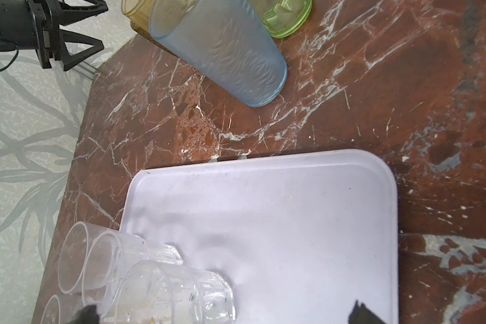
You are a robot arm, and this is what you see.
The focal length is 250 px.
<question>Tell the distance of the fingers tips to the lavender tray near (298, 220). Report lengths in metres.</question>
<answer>~0.161 m</answer>
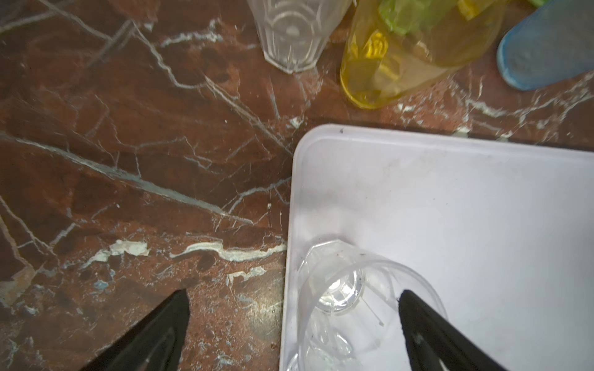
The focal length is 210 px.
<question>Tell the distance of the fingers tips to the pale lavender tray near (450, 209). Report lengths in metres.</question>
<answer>~0.199 m</answer>
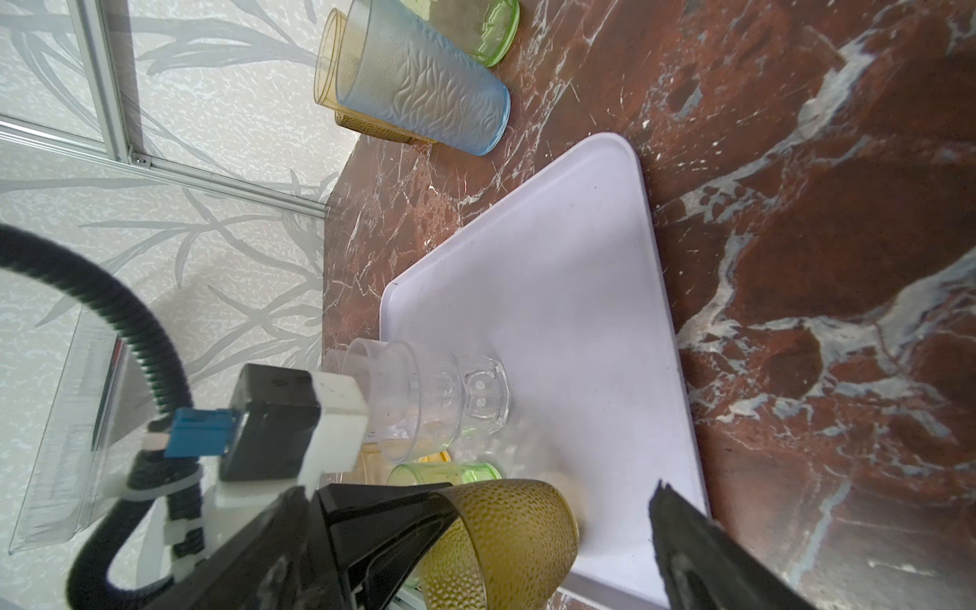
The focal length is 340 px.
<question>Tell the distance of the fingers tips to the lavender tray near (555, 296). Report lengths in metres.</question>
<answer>~0.185 m</answer>
